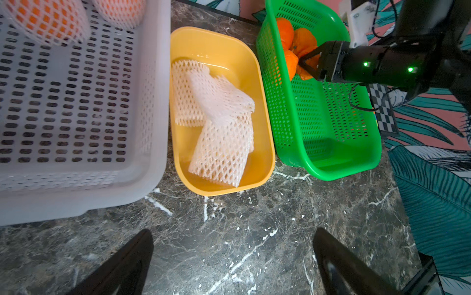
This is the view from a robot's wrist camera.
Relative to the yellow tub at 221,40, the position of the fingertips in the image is lower.
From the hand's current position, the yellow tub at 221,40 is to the left.
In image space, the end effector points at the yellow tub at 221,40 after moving up.
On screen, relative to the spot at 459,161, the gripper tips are lower.
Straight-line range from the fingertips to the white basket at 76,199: 13.0 centimeters.
